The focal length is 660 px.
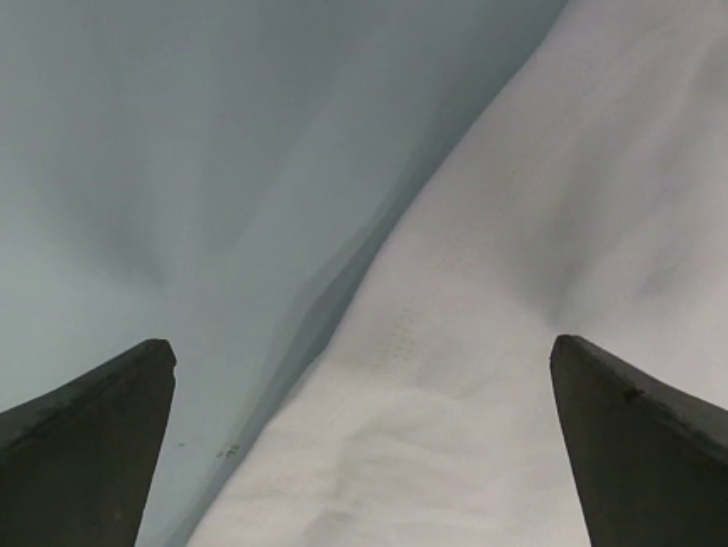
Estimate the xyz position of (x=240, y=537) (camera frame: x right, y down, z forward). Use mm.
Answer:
(-41, 87, 217)

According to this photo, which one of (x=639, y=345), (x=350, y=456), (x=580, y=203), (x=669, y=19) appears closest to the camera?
(x=669, y=19)

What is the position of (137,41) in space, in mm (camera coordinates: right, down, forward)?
(-44, -45, 127)

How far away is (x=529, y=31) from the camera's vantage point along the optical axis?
0.403 feet

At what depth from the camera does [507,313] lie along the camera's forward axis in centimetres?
16.0

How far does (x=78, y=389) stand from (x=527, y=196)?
3.77 inches

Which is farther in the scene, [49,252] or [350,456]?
[350,456]

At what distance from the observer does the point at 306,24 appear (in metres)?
0.123

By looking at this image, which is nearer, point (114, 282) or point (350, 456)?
point (114, 282)

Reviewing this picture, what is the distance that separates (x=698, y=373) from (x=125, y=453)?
0.140 meters

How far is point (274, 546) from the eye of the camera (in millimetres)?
220

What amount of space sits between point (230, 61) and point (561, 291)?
90 millimetres

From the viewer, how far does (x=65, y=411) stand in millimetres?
100

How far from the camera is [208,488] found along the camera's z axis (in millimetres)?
207

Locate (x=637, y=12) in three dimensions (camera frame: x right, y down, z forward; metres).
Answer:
(0.050, -0.047, 0.119)

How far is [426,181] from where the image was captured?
0.141 metres

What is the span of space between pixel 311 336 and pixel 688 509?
100 mm

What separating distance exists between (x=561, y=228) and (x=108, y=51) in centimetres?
10.1

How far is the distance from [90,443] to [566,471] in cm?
13.9

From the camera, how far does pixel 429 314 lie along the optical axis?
160mm

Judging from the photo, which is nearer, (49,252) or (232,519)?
(49,252)

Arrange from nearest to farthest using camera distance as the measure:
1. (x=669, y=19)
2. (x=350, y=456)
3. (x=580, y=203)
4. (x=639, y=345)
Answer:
1. (x=669, y=19)
2. (x=580, y=203)
3. (x=639, y=345)
4. (x=350, y=456)

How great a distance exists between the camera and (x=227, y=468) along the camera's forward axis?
20.1cm
